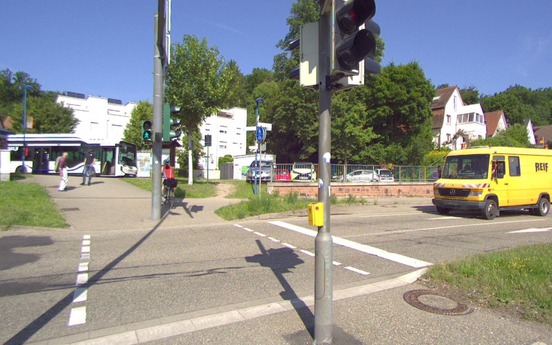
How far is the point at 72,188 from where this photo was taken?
46.2 ft

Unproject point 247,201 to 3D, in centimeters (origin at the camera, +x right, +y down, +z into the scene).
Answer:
(-96, 95, 1115)

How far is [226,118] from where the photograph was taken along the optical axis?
61.1 metres

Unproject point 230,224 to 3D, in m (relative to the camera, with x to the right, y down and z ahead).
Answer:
(-1.18, 1.30, 8.52)

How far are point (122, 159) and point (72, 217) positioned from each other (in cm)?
1563

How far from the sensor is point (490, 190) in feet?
40.6

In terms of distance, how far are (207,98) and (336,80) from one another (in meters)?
14.2

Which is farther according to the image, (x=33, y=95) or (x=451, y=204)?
(x=33, y=95)

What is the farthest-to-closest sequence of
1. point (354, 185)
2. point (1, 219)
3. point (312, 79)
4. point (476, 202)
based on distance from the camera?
point (354, 185) → point (476, 202) → point (1, 219) → point (312, 79)

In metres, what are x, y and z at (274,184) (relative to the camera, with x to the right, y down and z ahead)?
(-0.09, 0.64, 17.90)

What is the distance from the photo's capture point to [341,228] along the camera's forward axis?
27.4ft

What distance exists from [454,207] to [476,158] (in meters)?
2.32

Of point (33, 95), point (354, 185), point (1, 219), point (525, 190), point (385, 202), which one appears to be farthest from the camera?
point (33, 95)

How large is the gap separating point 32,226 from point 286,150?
38.6 meters

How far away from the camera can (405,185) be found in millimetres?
21673

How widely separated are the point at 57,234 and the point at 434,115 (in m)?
44.4

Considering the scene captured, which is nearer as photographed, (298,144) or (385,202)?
(385,202)

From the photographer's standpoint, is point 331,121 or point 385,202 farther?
point 331,121

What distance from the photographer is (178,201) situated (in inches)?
490

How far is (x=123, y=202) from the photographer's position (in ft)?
38.3

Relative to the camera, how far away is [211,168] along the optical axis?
55141 mm

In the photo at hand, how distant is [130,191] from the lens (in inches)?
573

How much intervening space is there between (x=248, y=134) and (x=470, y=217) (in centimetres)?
6364
